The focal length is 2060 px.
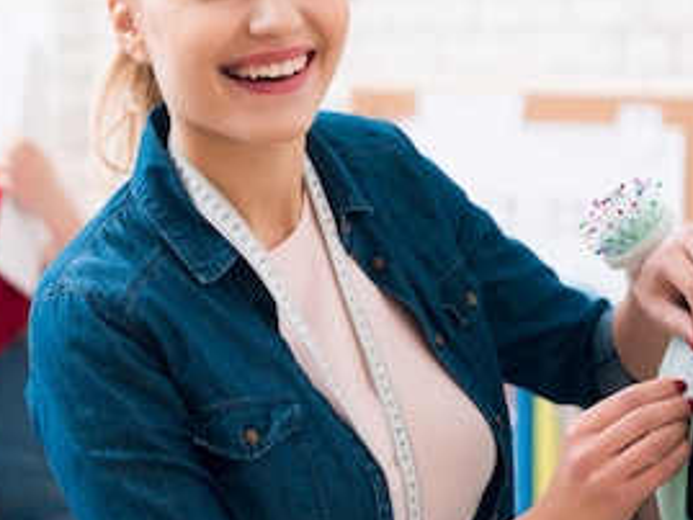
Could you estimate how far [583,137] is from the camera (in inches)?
181

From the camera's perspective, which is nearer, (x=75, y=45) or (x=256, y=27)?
(x=256, y=27)

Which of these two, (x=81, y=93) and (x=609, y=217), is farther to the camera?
(x=81, y=93)

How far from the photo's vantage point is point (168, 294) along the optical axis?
5.19ft

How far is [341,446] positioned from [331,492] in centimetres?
4

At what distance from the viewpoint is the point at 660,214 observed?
5.62 feet

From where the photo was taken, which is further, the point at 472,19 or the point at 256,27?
the point at 472,19

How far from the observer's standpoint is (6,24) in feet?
17.0

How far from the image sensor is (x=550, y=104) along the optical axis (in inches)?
183

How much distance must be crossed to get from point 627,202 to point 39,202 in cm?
160

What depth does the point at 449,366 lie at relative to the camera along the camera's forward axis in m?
1.69

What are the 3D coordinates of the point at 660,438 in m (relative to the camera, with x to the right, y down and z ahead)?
(0.23, 0.13, 1.53)

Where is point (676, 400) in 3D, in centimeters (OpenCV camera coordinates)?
(24, 10, 155)

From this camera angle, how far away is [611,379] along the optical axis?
1.81m

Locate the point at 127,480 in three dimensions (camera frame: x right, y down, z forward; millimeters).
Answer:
(-164, 165, 1541)

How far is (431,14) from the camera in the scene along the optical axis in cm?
482

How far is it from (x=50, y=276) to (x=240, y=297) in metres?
0.15

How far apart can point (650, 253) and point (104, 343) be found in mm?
460

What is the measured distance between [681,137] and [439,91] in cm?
57

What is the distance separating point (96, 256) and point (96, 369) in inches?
4.1

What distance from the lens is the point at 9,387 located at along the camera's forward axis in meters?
3.26
